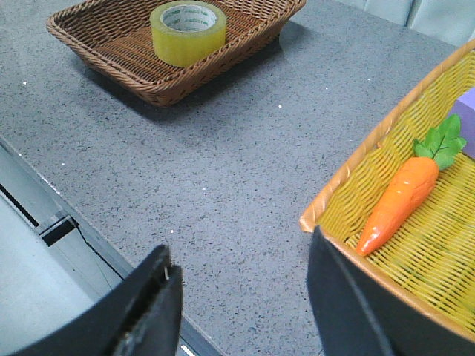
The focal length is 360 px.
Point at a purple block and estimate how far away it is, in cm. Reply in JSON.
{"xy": [464, 107], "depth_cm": 41.3}
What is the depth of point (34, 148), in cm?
44.6
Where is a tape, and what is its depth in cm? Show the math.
Location: (187, 33)
Opposite edges: (151, 33), (225, 33)
Span in the image = 225 − 151 = 74 px
Real span ≈ 10.4 cm
Depth = focal length × real span ÷ span in the image = 360 × 10.4 ÷ 74 = 50.6 cm
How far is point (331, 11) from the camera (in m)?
0.704
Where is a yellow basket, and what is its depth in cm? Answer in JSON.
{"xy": [424, 265], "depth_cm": 35.1}
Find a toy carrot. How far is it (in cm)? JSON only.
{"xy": [413, 183], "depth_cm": 37.3}
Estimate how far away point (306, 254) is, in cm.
36.3
